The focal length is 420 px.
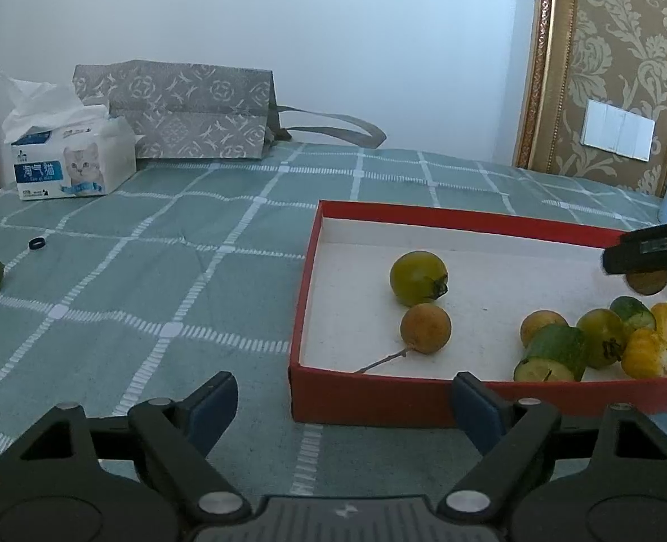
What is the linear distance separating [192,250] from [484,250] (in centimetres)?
22.9

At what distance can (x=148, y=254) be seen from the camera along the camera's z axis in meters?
0.300

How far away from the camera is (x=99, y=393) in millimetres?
179

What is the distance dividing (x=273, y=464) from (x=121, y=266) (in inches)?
7.89

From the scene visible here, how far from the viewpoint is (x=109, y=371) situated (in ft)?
0.633

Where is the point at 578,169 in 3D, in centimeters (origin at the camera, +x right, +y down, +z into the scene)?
(46.4, -19.6, 69.1)

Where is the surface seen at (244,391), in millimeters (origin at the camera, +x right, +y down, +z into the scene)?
(-43, 57, 193)

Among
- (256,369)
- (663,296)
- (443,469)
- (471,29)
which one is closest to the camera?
(443,469)

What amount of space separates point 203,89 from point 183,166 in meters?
0.101

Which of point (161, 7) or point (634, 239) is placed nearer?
point (634, 239)

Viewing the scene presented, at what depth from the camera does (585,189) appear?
57.6cm

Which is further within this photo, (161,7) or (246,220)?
(161,7)

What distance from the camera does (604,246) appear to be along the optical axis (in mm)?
328

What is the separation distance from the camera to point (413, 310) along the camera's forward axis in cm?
21.8

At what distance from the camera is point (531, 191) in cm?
52.1

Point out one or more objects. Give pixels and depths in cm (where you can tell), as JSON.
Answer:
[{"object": "small black ring", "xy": [37, 242]}, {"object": "red box", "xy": [387, 400], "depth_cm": 16.7}, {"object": "grey patterned bag", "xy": [181, 111], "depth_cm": 49.4}, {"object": "brown longan", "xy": [426, 328], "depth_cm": 21.1}, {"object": "tissue pack", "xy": [74, 162], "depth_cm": 37.9}, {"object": "green checked tablecloth", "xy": [152, 286], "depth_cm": 26.4}]

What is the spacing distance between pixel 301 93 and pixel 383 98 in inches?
6.14

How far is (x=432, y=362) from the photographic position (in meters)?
0.215
